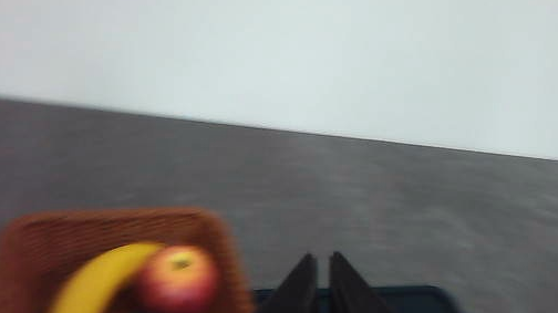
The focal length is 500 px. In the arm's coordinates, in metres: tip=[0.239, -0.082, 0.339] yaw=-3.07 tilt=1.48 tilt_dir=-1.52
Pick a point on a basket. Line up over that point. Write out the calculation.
Basket: pixel (28, 248)
Spot straight below the gripper: below the picture
Gap right in the picture ≈ -0.194 m
Gap up in the picture ≈ 0.258 m
Picture right, in the arm's axes = (cos(yaw), sin(yaw)) = (cos(-3.07), sin(-3.07)) = (-0.997, -0.072)
Picture up, in the arm's axes = (-sin(yaw), cos(yaw)) = (0.072, -0.997)
Move = gap right · picture right + gap up · picture up = -0.194 · (-0.997, -0.072) + 0.258 · (0.072, -0.997) = (0.212, -0.243) m
New position = tip + move = (0.239, -0.082) + (0.212, -0.243) = (0.451, -0.325) m
Distance to move = √(0.212² + (-0.243)²) = 0.322 m
Lined up before moving (within 0.02 m)? 0.322 ≥ 0.02, so no
